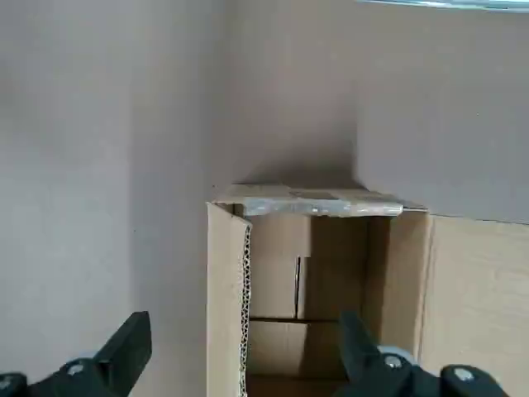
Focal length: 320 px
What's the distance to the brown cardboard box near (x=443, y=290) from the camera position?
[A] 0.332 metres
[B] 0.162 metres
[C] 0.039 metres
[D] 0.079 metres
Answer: A
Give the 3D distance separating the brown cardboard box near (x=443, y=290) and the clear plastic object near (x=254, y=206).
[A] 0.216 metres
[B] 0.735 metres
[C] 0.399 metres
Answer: A
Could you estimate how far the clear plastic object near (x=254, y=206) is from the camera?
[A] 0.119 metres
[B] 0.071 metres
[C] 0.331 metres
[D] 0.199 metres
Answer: C
